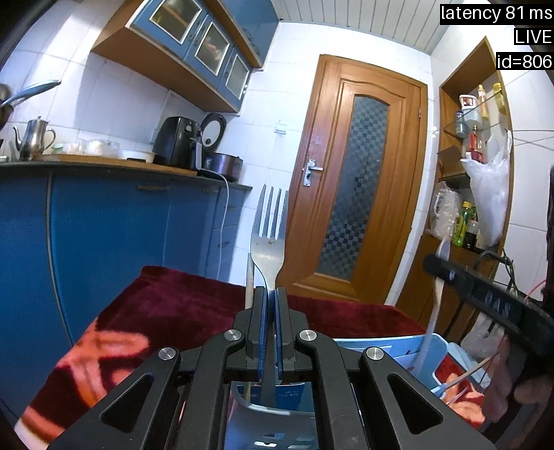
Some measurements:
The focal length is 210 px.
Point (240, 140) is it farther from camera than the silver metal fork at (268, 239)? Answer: Yes
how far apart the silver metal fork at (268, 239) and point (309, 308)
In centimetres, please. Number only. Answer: 29.2
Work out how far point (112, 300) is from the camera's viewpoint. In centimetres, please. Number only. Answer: 51.9
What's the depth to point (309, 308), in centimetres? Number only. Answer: 38.8
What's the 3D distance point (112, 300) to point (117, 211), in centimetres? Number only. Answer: 28.4
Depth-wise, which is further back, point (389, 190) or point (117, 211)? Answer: point (389, 190)
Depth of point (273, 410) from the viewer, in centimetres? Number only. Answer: 7.2
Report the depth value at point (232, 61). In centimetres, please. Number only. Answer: 99.9
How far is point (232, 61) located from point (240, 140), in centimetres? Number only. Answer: 59.0
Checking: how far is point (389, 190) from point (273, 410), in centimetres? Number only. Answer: 143.6
